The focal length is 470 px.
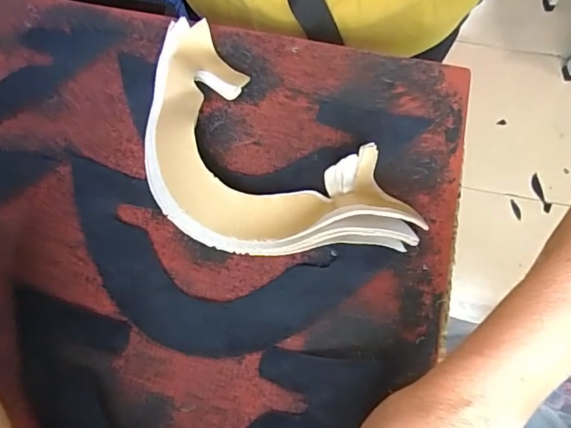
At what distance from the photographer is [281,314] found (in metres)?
0.33

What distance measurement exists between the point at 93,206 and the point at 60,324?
0.299 feet

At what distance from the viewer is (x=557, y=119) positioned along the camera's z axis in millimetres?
1322

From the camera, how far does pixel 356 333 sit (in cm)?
32.4

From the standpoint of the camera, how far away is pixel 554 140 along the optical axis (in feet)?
4.25

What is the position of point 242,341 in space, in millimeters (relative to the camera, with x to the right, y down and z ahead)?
(-30, 88, 324)

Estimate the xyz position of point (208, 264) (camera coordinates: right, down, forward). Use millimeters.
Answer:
(-57, 37, 346)

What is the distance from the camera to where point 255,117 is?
15.55 inches

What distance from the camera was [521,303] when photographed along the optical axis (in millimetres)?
246

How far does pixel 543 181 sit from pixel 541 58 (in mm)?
432

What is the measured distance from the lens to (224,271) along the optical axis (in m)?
0.34

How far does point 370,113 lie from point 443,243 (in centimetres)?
11.9

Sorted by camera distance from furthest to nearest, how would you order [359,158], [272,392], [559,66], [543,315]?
[559,66] → [359,158] → [272,392] → [543,315]

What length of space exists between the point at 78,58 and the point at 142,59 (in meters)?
0.06

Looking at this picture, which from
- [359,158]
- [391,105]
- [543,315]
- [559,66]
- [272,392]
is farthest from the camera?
[559,66]

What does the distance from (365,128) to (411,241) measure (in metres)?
0.10

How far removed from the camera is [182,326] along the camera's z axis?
0.33m

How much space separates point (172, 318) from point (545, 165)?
1225 millimetres

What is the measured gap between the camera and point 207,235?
347 millimetres

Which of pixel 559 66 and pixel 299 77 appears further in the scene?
pixel 559 66

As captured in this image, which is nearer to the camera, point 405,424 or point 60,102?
point 405,424

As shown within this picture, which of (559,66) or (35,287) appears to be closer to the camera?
(35,287)

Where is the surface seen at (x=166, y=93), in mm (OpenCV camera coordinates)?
(-98, -99, 387)
